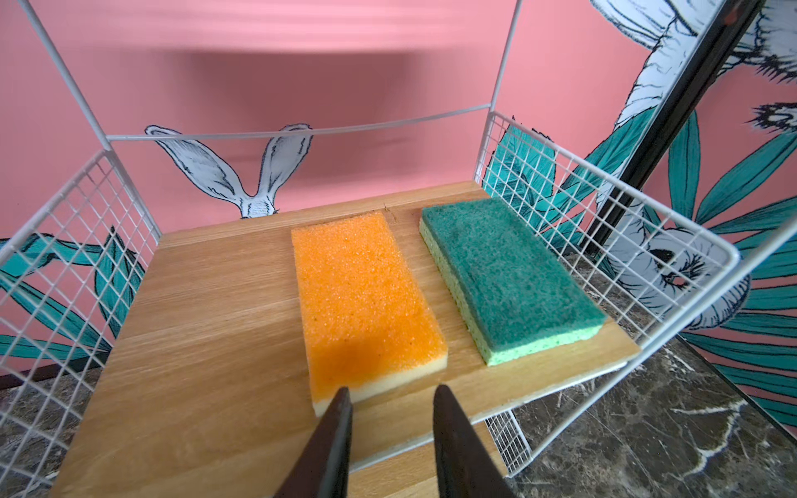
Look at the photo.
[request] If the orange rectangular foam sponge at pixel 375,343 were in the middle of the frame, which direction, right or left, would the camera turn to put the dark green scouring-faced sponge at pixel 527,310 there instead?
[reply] right
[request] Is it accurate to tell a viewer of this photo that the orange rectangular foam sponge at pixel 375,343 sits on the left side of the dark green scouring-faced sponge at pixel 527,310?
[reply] yes
